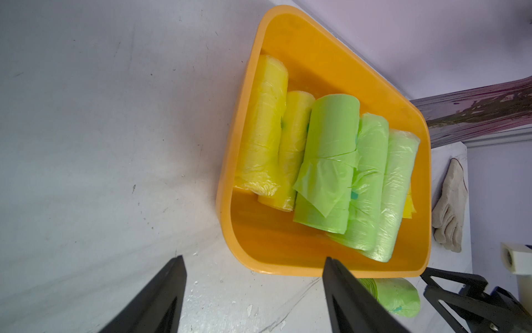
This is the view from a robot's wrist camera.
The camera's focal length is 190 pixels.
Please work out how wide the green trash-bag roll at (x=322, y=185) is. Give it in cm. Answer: The green trash-bag roll at (x=322, y=185): about 4.9 cm.
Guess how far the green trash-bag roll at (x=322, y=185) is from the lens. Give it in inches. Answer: I'd say 6.6 in.
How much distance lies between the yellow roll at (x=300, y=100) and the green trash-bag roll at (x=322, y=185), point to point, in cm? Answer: Close to 10.2 cm.
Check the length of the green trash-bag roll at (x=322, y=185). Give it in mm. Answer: Best guess, 125 mm.
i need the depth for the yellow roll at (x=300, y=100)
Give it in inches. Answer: It's roughly 8.6 in from the lens.
